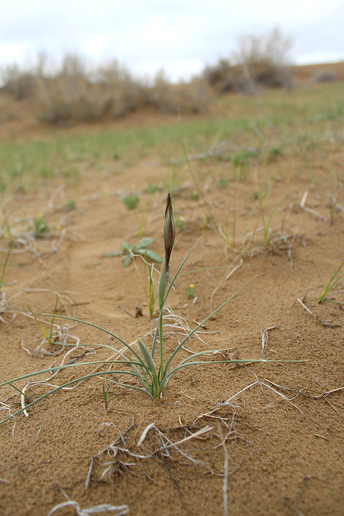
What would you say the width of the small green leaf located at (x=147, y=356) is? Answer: 0.006 m
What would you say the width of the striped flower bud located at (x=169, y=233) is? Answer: 0.008 m
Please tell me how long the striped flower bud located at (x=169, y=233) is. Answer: 0.056 m
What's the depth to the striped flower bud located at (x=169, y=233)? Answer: 0.278 m
